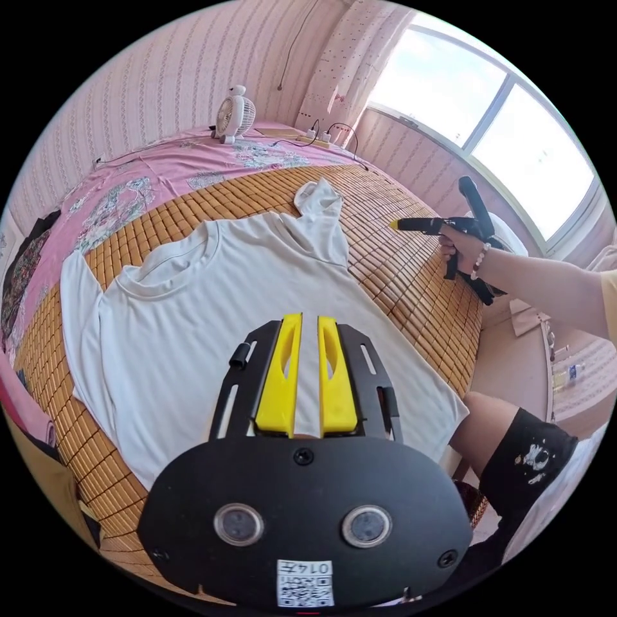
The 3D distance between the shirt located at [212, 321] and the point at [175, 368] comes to 9.3 cm.
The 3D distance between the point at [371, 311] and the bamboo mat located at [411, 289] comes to 16.4 cm.
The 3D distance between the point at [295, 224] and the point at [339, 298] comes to 20.4 cm.
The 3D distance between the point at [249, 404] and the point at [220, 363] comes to 20.7 cm.
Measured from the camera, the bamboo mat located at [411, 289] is 40.7 cm away.
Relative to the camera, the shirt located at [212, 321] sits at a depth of 26.2 cm.
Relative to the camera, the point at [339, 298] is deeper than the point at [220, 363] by 9.2 cm.
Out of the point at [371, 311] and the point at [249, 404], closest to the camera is the point at [249, 404].
